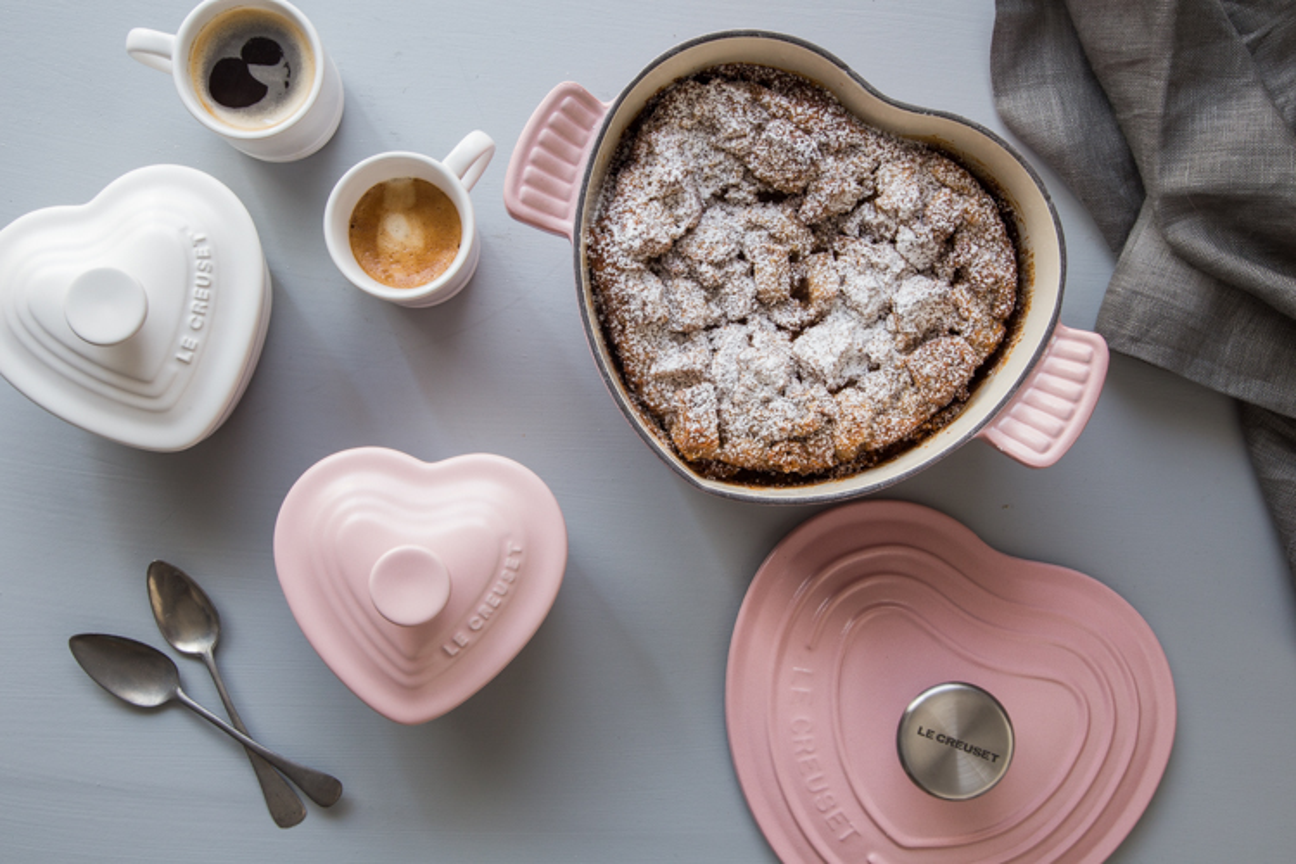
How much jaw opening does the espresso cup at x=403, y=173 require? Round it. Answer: 6 centimeters
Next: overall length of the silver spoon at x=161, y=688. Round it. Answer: 12 centimeters
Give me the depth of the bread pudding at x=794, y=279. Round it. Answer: 33 centimeters
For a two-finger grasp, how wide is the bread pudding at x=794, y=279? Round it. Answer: 15 centimeters
